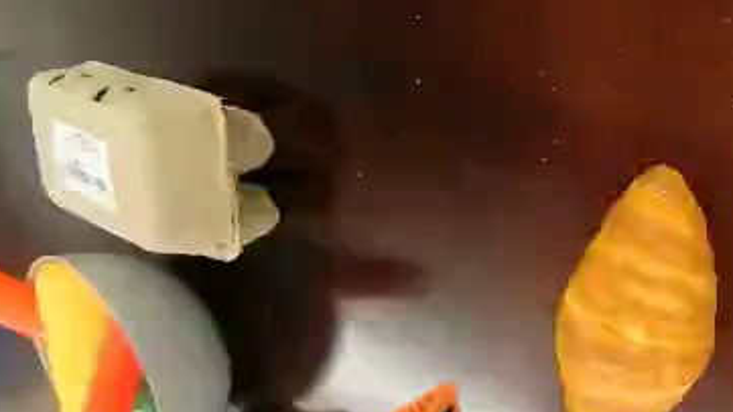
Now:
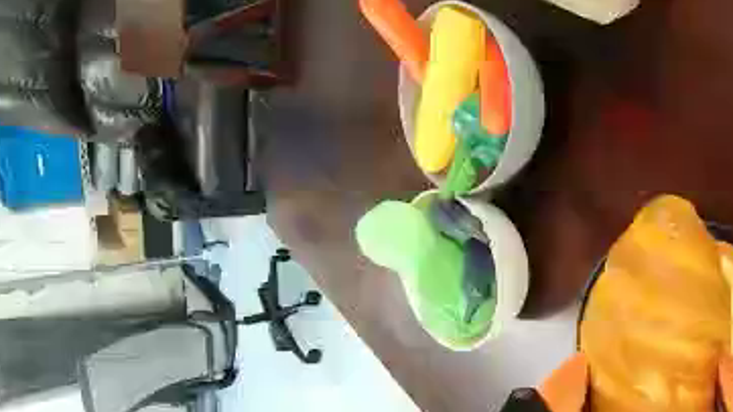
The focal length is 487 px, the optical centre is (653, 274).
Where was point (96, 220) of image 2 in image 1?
out of view
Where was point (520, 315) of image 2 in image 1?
out of view
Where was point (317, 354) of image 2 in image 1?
out of view
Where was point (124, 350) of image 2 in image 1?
out of view
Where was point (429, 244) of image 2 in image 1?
out of view
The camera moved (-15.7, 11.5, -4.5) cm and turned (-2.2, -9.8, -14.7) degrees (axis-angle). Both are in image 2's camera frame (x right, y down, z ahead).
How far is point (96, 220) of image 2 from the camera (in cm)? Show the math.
Match in image 1: out of view, so can't triangulate
Depth by eye ~ 274.1 cm
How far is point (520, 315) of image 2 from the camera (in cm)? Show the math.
Match in image 1: out of view, so can't triangulate
Depth by eye ~ 54.8 cm
